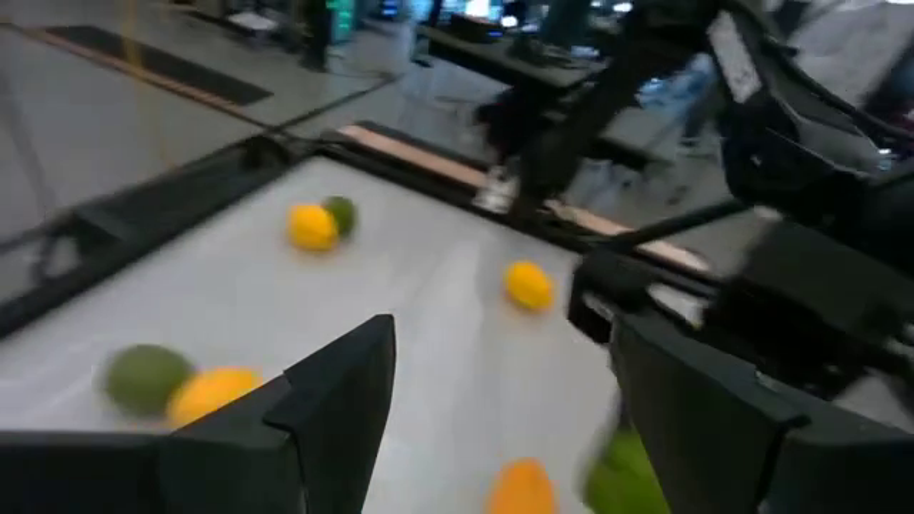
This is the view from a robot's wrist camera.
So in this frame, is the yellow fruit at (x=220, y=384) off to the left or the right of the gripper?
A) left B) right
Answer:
A
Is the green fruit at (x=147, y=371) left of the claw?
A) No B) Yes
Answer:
B
